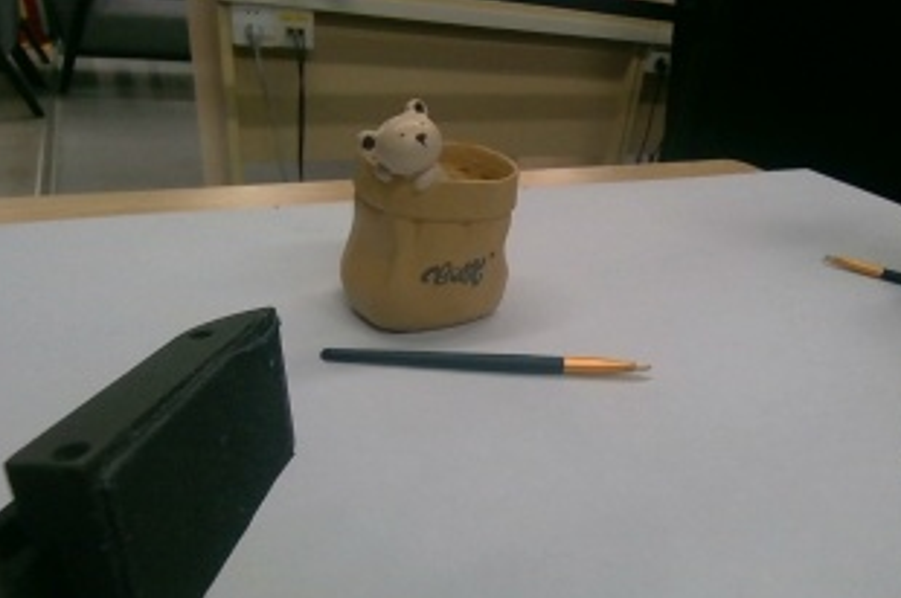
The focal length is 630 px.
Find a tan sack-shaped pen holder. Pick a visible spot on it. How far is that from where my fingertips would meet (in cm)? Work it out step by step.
Where the fingertips would meet: pixel (590, 333), depth ≈ 11.2 cm
Tan sack-shaped pen holder: pixel (425, 268), depth ≈ 29.0 cm
Forward = object depth - fingertip depth = 29.0 - 11.2 = 17.8 cm
Right of the fingertips ≈ -6.0 cm
Down from the fingertips ≈ -2.7 cm
Straight-line distance = √(forward² + right² + down²) = √(17.8² + (-6.0)² + (-2.7)²) = 19.0 cm
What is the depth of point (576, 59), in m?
1.829
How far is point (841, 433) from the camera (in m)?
0.290
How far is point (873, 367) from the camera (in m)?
0.349
